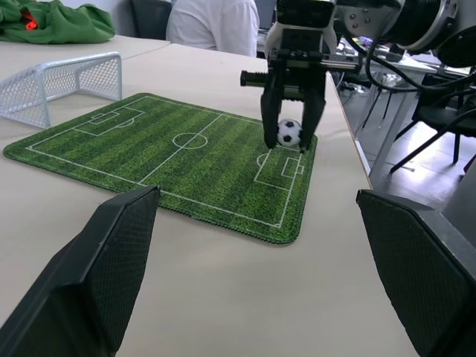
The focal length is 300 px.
For the soccer ball at x=290, y=130, the width is 2 cm.
The soccer ball at x=290, y=130 and the white shirt at x=219, y=25 are 84 cm apart.
